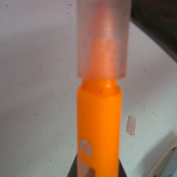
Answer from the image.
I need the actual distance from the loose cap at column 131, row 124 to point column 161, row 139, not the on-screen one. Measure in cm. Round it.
8 centimetres
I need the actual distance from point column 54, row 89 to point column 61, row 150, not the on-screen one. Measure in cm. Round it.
11 centimetres
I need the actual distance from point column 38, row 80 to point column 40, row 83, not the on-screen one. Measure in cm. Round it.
1 centimetre
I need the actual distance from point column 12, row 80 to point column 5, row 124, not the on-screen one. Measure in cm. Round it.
8 centimetres
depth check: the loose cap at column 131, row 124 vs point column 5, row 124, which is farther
the loose cap at column 131, row 124
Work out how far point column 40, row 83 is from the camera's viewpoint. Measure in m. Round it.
0.30 metres
